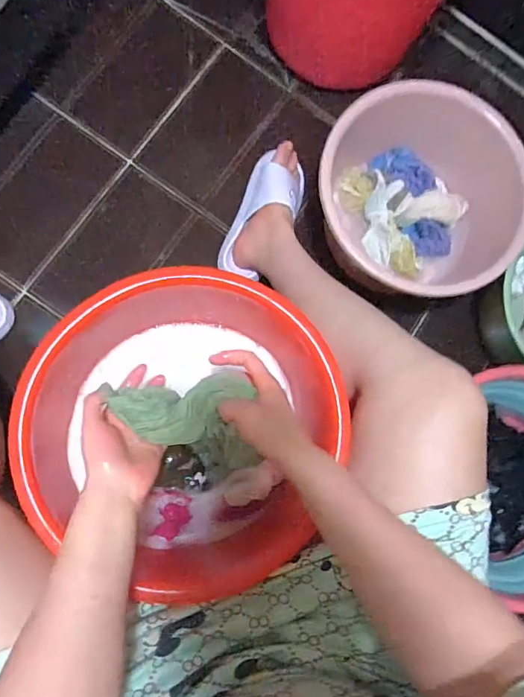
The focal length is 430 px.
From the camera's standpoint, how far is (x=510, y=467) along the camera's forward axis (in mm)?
784

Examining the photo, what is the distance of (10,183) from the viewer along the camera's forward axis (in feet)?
2.59

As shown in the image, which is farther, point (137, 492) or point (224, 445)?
point (224, 445)

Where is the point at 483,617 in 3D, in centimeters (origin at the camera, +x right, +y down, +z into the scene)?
(16.2, 19.9, 31.2)

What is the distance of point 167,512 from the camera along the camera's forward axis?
0.54m

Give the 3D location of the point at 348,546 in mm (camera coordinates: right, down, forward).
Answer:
(75, 173, 367)

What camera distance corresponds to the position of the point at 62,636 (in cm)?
29.3

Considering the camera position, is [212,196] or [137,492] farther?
[212,196]

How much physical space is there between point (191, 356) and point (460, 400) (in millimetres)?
338

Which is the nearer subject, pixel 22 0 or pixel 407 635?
pixel 407 635

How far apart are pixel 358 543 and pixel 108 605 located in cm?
21.3

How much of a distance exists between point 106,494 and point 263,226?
0.51m

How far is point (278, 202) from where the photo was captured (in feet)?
2.53

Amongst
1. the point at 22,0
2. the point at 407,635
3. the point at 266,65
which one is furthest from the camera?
the point at 266,65

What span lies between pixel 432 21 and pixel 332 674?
1226 millimetres

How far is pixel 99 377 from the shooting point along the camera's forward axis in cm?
56.1

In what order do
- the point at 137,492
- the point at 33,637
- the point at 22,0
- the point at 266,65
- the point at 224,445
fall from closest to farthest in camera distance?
the point at 33,637
the point at 137,492
the point at 224,445
the point at 22,0
the point at 266,65

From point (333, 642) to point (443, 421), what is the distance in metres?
0.25

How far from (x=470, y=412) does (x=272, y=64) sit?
2.612ft

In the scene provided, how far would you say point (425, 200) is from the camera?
82.7cm

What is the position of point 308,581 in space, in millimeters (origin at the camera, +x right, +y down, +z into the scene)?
(49, 249, 442)

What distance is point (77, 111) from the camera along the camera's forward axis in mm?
824

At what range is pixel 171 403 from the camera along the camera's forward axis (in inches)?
17.47
